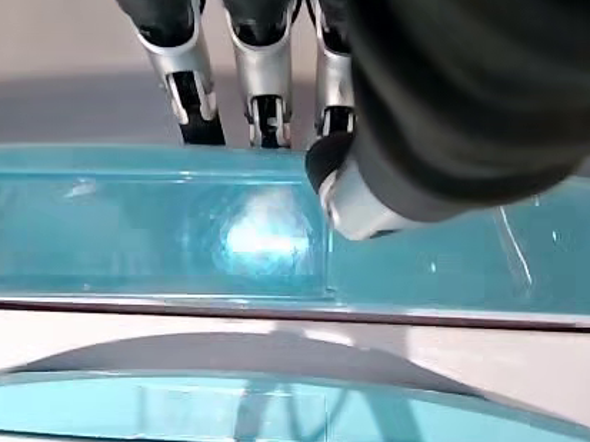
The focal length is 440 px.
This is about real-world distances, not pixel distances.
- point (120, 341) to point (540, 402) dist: 9 in
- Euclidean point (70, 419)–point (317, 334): 5 in
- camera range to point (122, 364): 9 in
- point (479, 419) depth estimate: 8 in
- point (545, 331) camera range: 9 in
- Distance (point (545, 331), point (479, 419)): 2 in
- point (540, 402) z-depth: 8 in
